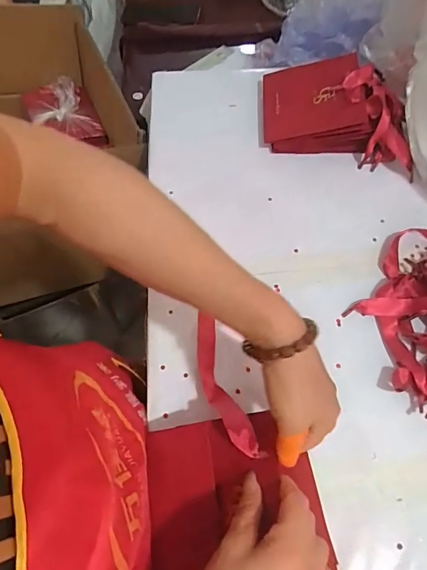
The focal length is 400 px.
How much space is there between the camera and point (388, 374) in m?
0.447

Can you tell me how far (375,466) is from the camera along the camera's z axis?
411mm

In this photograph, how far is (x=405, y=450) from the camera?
417mm

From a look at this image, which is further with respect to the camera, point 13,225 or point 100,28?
point 100,28

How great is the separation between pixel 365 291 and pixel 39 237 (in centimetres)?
54.6

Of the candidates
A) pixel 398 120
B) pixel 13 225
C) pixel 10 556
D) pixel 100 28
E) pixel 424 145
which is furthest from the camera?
pixel 100 28

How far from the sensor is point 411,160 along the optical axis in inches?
21.96

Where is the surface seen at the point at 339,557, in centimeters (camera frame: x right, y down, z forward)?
(11.6, 25.2, 37.4)

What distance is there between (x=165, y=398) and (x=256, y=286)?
21.6 centimetres

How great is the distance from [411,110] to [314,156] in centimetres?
13.3

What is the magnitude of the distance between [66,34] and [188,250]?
801 millimetres

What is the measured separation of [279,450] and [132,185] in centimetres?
21.7

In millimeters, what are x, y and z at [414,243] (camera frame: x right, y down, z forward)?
(260, -53, 523)

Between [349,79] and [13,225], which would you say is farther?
[13,225]

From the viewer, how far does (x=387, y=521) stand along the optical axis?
0.389 metres

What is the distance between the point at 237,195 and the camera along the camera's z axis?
58.9 centimetres

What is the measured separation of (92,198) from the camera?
0.254 meters

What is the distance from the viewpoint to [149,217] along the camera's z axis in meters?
0.254

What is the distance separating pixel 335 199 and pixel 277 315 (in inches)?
13.58

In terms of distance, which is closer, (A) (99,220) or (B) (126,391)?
(A) (99,220)

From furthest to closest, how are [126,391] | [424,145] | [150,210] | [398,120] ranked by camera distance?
1. [398,120]
2. [424,145]
3. [126,391]
4. [150,210]

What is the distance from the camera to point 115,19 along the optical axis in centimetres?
109.4

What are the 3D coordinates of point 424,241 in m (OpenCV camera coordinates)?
(0.273, -0.056, 0.521)
